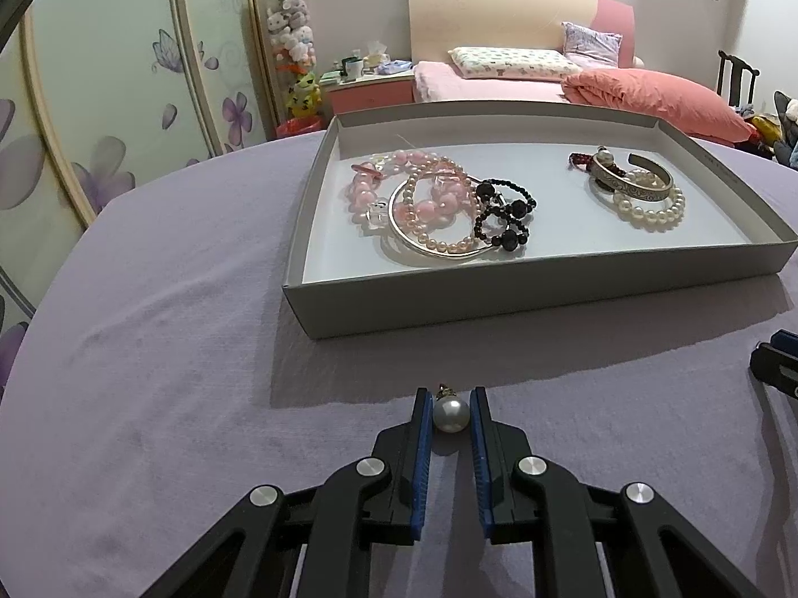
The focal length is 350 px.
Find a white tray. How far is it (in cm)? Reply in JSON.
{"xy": [484, 142], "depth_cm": 26.9}
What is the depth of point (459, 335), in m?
0.15
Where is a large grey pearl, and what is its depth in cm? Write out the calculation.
Location: (450, 411)
Opposite edges: (451, 395), (451, 433)
Span in pixels = 433 - 395 = 38 px
True span ~ 1.4 cm
Depth = focal length * true span / span in pixels = 350 * 1.4 / 38 = 12.9 cm
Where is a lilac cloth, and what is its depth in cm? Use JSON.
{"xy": [169, 385], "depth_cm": 12.9}
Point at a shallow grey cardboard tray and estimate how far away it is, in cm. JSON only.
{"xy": [450, 293], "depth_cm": 13.6}
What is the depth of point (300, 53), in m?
1.35
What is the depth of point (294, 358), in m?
0.14
